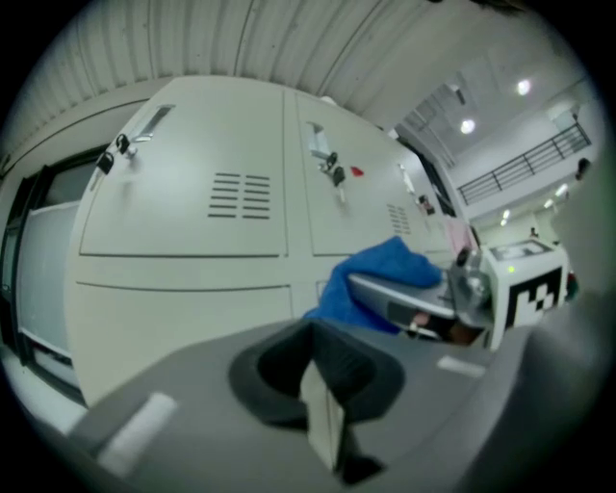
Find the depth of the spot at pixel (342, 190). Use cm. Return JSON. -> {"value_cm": 21.8}
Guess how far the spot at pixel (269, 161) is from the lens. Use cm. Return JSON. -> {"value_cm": 17.9}
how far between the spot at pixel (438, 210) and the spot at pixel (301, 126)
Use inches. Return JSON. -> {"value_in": 21.5}
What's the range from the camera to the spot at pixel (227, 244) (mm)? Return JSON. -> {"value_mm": 133}
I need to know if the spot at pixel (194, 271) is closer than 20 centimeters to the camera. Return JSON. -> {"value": true}
